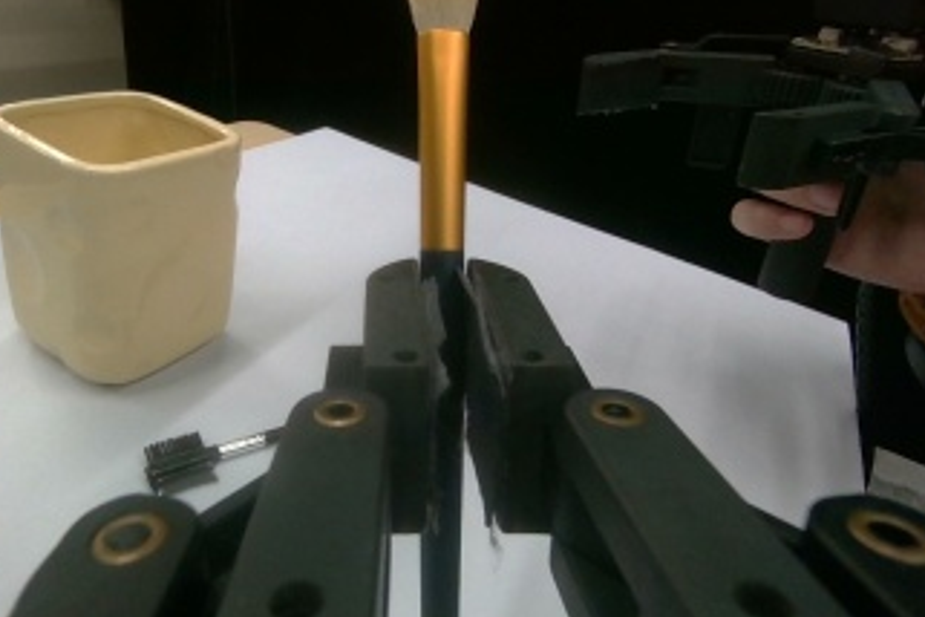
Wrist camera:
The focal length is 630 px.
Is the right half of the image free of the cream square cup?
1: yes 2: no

1

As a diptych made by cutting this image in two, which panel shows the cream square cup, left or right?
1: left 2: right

1

